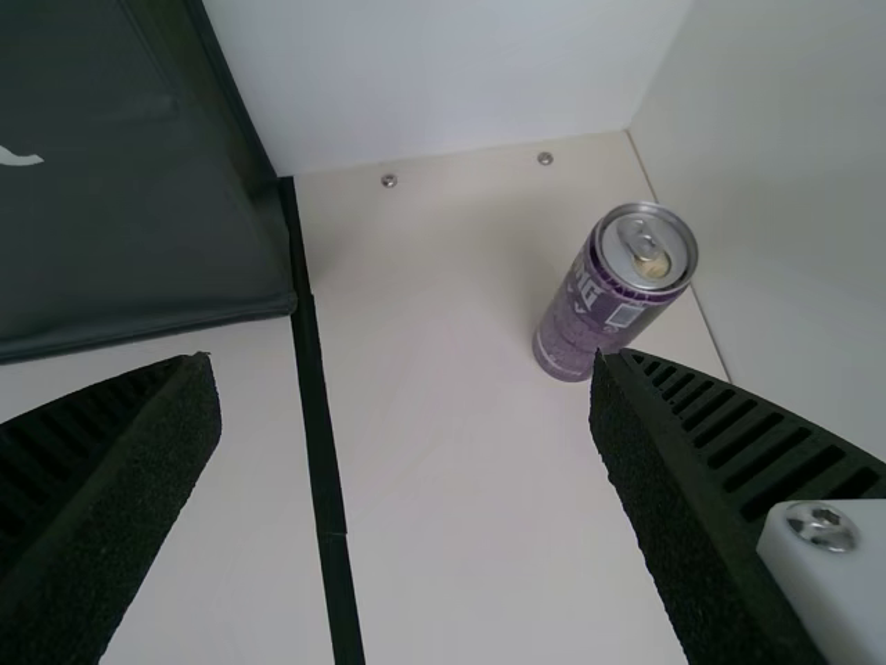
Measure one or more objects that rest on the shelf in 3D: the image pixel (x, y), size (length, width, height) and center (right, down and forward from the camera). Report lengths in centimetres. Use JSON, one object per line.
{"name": "purple beverage can", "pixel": [638, 258], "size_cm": [5.6, 5.2, 15.2], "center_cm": [9.6, -1.2, 34.1]}

